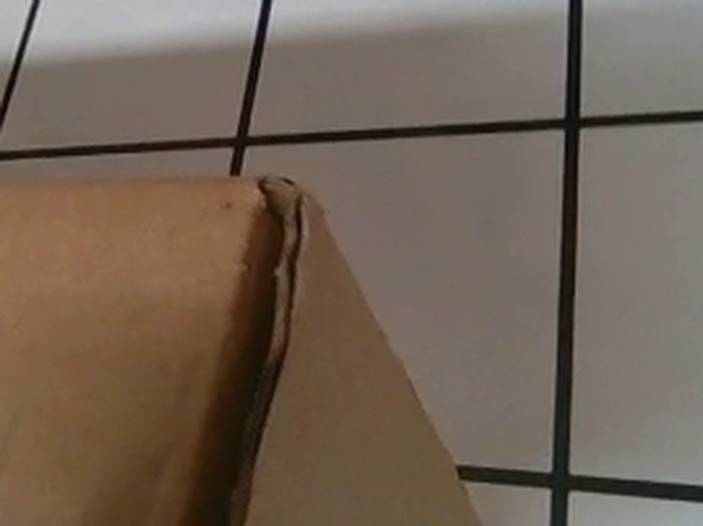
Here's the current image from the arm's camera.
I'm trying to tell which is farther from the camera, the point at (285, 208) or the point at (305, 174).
point at (305, 174)

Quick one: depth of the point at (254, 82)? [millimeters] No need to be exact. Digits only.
331

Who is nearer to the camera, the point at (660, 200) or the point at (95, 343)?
point at (95, 343)

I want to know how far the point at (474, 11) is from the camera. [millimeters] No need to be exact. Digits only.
320

